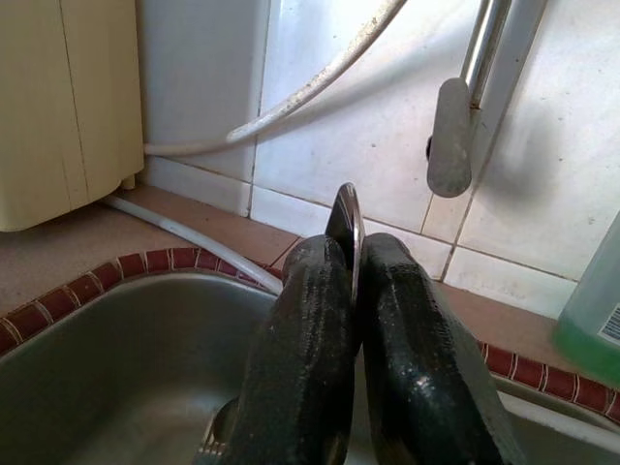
In this image, is the spot at (571,343) over 0.2 m away from the camera?
[A] No
[B] Yes
-> B
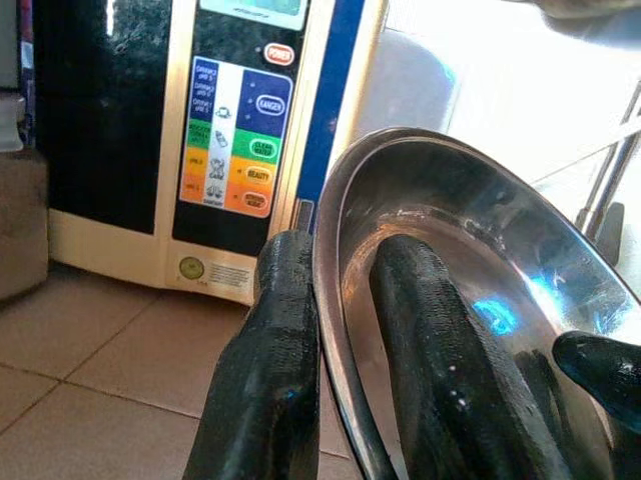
In this image, is the spot at (98,329) over 0.7 m away from the camera?
[A] No
[B] Yes
-> A
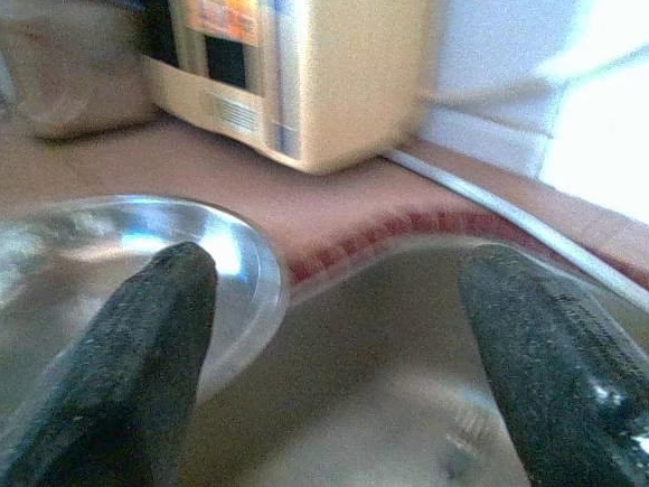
In this image, is the spot at (149,114) over 1 m away from the camera?
[A] Yes
[B] No
-> B
